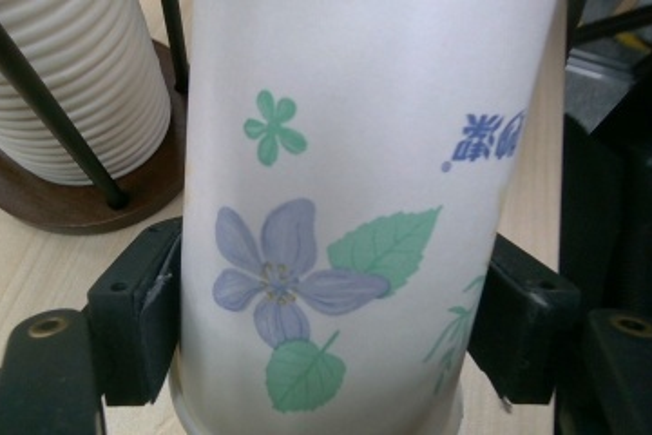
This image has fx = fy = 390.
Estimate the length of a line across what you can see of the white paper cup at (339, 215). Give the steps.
Physical span ≈ 4.6 cm
Endpoints: (185, 207), (496, 224)
Apparent span = √((496 - 185)² + (224 - 207)²) = 311 px
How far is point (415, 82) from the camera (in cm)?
4.2
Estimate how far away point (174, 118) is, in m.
0.185
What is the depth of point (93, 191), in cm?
16.8
